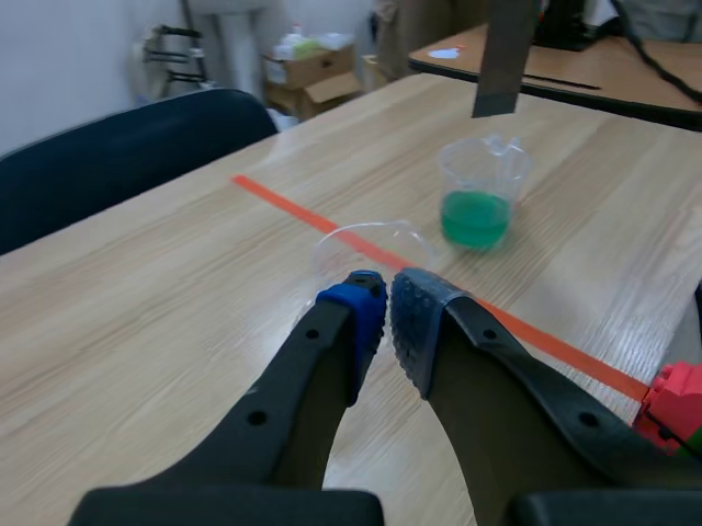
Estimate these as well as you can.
The scene depth at the cup located at (486, 170) is 48.2 cm.
The cup located at (486, 170) is roughly 7.9 cm across.
A straight line from the cup located at (486, 170) to the strip located at (550, 344) would be 21.2 cm long.
